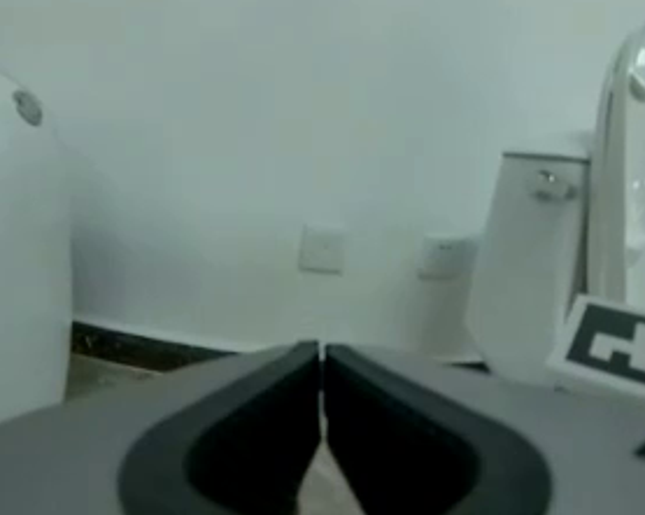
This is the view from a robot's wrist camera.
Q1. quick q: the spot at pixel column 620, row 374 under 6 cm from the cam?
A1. no

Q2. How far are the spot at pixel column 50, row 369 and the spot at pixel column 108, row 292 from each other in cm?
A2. 25.7 cm

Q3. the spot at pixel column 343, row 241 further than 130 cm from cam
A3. no

